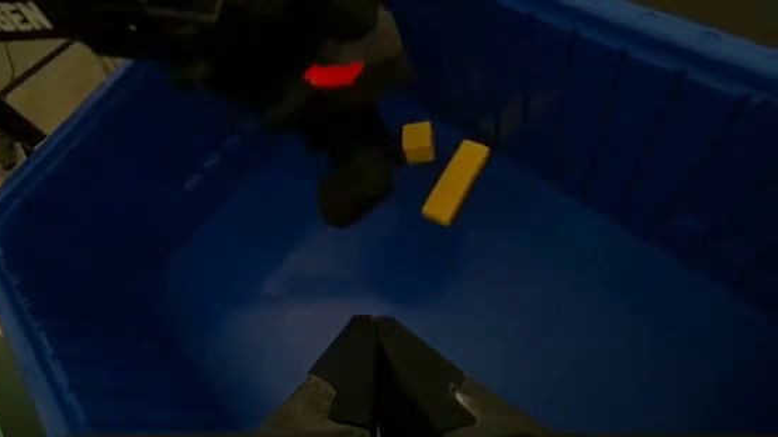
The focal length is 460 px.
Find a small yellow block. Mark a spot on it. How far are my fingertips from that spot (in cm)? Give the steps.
Where the fingertips would meet: at (375, 332), depth ~ 10.9 cm
Small yellow block: at (442, 205), depth ~ 45.1 cm
Ahead = object depth - fingertip depth = 45.1 - 10.9 = 34.2 cm
Right of the fingertips ~ 9.9 cm
Down from the fingertips ~ -6.7 cm
Total distance = sqrt(ahead**2 + right**2 + down**2) = sqrt(34.2**2 + 9.9**2 + (-6.7)**2) = 36.2 cm
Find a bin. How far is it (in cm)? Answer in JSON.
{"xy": [176, 285], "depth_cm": 54.2}
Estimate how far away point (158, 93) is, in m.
0.436
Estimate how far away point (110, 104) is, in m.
0.416
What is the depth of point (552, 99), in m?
0.329
